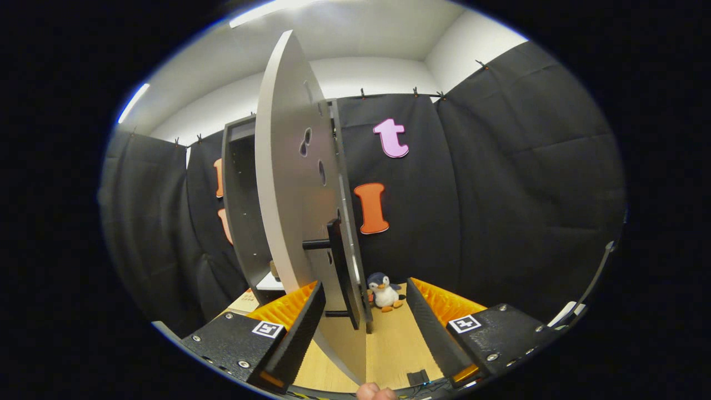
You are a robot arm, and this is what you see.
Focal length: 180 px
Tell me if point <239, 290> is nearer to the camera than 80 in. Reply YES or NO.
YES
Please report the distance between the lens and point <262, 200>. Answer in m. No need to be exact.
0.12 m
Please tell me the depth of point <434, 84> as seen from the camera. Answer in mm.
1093 mm
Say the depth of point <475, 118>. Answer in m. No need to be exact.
0.71 m
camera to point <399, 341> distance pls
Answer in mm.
435 mm
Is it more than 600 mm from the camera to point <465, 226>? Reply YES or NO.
YES
